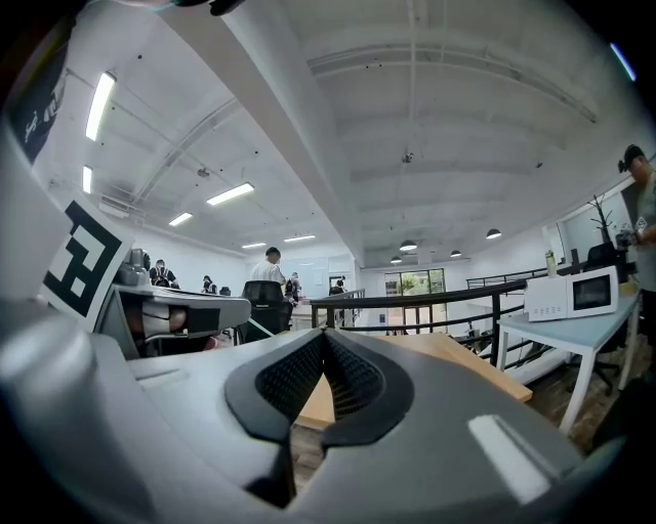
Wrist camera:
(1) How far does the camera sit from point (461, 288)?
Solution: The depth is 19.5 feet.
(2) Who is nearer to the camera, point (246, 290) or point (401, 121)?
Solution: Point (246, 290) is in front.
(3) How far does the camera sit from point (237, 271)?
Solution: I'd estimate 22.6 feet.
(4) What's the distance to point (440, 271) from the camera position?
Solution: Estimated at 20.8 feet.
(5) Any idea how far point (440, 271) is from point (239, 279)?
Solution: They're about 31.6 feet apart.
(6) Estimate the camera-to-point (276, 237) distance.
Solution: Maybe 21.9 feet.
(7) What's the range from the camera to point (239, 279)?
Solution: Maybe 22.7 feet.
